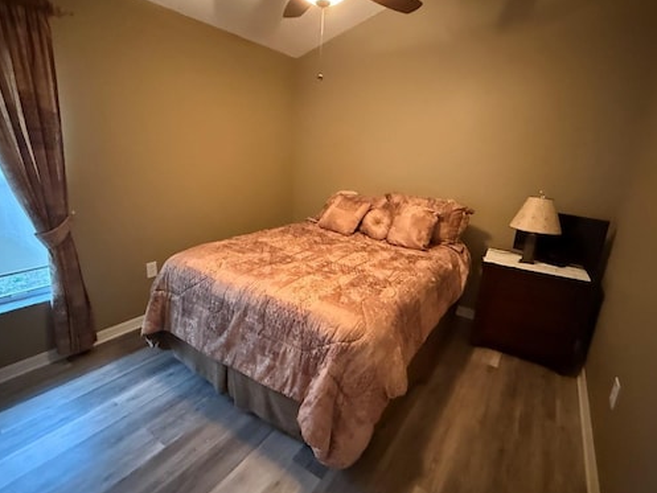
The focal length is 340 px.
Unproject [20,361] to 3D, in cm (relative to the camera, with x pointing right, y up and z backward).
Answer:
(-181, -67, -207)

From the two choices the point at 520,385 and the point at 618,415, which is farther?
the point at 520,385

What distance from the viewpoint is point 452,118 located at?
2.84 metres

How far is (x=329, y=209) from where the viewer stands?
9.78 ft

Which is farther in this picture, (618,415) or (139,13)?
(139,13)

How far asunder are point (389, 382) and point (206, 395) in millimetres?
1102

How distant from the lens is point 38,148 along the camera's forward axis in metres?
1.89

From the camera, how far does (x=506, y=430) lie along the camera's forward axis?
1826 millimetres

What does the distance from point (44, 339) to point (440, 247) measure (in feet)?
8.79

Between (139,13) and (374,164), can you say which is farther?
(374,164)

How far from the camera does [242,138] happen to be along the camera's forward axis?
10.4ft

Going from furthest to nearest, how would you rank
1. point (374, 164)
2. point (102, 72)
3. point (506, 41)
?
point (374, 164) → point (506, 41) → point (102, 72)

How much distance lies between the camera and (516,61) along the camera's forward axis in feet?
8.31

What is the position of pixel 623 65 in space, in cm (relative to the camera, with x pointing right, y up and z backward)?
(194, 119, -221)

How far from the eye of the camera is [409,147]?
309 cm

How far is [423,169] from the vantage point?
3.05 meters

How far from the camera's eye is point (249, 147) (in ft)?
10.7

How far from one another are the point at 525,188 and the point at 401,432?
2.03 metres

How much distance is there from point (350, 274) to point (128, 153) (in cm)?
175

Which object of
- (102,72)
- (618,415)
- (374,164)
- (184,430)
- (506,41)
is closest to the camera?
(618,415)

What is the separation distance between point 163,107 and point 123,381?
1.85 meters

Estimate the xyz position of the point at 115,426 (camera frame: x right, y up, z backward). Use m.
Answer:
(-1.05, -0.89, -1.75)

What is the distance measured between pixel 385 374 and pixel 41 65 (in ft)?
7.74
